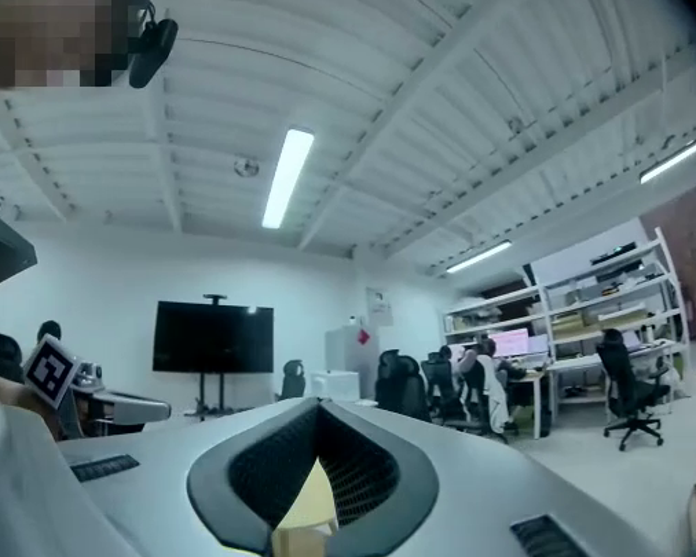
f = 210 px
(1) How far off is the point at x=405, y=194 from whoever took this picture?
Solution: Close to 137.2 inches.
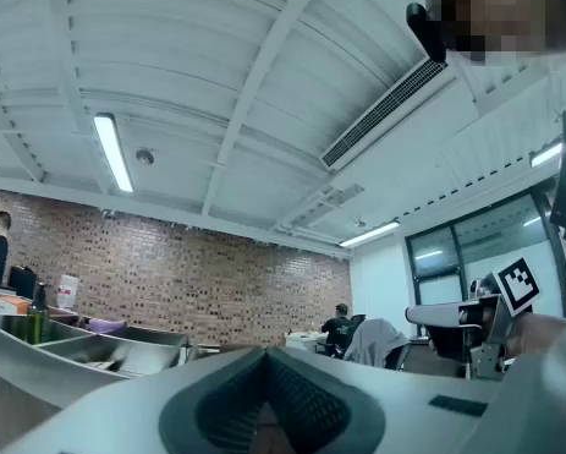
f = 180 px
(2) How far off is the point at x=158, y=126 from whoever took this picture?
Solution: Close to 83.7 inches.
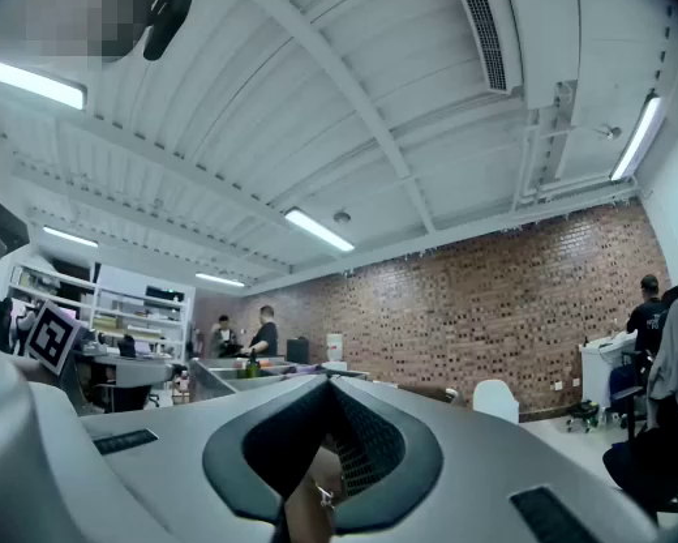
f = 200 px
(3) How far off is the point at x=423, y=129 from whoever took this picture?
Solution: Close to 70.3 inches.
